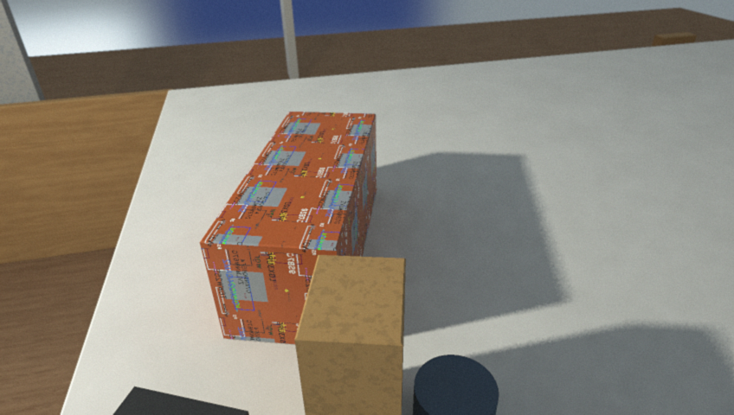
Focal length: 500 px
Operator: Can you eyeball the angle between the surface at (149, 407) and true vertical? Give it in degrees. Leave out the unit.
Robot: 90
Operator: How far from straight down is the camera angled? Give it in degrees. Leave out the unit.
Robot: 58
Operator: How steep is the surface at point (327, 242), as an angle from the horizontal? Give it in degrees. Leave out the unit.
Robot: 0
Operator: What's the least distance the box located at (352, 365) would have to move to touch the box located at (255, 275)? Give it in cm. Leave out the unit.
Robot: 2.5
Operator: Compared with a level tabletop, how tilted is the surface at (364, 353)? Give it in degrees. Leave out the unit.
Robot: 90
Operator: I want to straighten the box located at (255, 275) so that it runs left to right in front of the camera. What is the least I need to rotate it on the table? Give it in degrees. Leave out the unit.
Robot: 83
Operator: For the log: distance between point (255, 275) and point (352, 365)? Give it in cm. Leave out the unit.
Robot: 10.5
